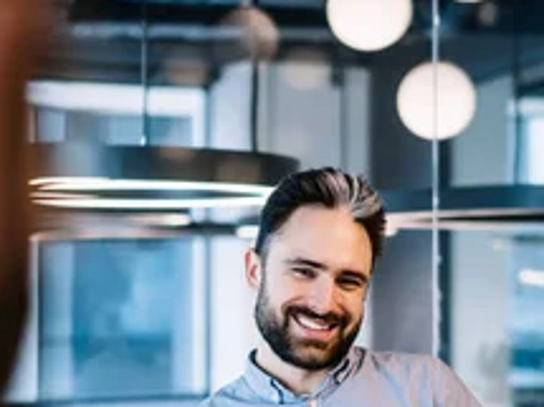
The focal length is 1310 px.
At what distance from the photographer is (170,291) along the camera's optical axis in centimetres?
626

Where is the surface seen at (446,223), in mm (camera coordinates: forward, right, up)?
(4998, 667, -77)

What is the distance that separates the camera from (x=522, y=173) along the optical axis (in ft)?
25.3

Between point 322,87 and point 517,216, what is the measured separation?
1.21 meters

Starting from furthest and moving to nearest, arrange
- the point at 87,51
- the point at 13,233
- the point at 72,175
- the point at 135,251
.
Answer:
1. the point at 135,251
2. the point at 72,175
3. the point at 87,51
4. the point at 13,233

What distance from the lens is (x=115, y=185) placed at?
3.15 m

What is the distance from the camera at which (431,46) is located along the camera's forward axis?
5478 millimetres

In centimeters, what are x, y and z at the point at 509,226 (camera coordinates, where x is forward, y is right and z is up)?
(530, 97, -9)

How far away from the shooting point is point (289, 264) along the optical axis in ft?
9.60

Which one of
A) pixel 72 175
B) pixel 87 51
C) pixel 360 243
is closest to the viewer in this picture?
pixel 87 51

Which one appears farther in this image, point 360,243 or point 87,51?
point 360,243

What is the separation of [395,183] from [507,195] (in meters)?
0.95

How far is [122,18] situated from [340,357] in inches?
118

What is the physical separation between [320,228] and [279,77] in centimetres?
292

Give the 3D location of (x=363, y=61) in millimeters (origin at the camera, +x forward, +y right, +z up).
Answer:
(5605, 387, 598)

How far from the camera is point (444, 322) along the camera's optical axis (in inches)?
284

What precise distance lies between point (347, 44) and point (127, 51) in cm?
89

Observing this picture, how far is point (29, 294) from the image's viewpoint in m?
0.29

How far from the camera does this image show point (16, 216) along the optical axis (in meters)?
0.29

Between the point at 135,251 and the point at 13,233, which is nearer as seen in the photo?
the point at 13,233

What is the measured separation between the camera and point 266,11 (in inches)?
253

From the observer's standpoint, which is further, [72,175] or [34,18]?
[72,175]

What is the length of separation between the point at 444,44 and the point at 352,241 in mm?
3012
